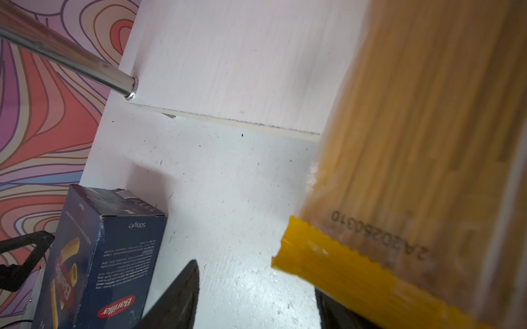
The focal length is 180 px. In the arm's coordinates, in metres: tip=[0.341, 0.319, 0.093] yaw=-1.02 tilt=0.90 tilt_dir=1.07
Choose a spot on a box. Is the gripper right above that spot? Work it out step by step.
Box: pixel (105, 248)
Going straight down, the gripper lands at: (298, 249)
Offset right in the image ≈ -0.189 m
Offset up in the image ≈ -0.005 m
Image right, in the arm's axes = (cos(yaw), sin(yaw)) = (cos(-1.02), sin(-1.02)) = (0.523, -0.852)
Image up, in the arm's axes = (-sin(yaw), cos(yaw)) = (0.852, 0.523)
Move = offset right × image right + offset up × image up = -0.189 × (0.523, -0.852) + (-0.005) × (0.852, 0.523) = (-0.103, 0.158) m
Goal = tip + move = (0.341, 0.319) + (-0.103, 0.158) = (0.238, 0.477) m
Distance to move = √((-0.103)² + 0.158²) = 0.189 m
Lined up (within 0.02 m)? 0.189 ≥ 0.02, so no
